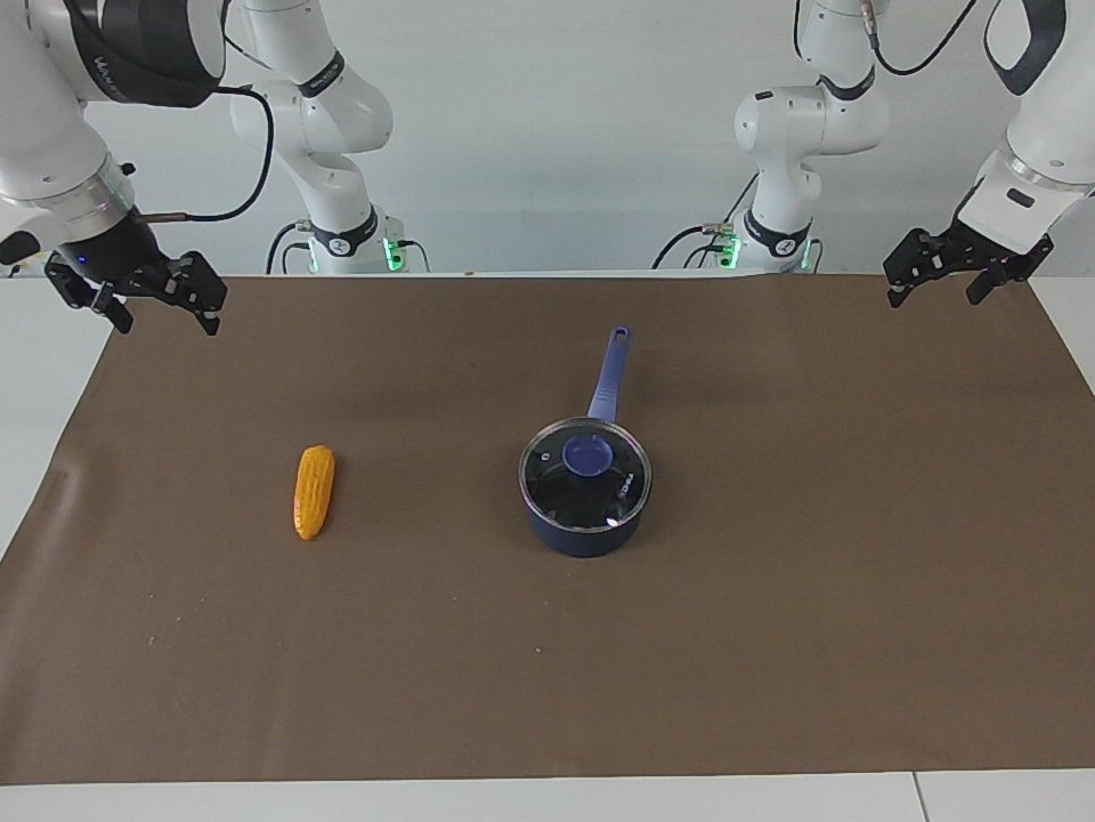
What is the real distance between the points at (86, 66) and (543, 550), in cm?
69.2
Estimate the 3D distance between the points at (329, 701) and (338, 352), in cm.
54.5
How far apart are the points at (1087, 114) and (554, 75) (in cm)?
128.1
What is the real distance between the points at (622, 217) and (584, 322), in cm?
85.9
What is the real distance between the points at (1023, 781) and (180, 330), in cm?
132.3
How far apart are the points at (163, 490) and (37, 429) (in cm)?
23.8
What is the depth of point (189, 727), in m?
0.804
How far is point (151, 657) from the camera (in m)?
0.847
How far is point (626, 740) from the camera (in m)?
0.804
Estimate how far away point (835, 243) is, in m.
2.049
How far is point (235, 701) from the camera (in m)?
0.820
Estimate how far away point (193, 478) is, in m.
0.992
